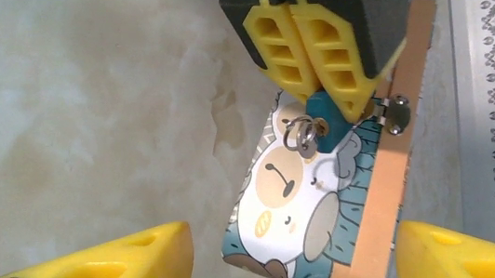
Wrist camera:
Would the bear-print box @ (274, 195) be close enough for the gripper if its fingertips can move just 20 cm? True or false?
True
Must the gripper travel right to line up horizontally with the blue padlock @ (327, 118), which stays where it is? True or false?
True
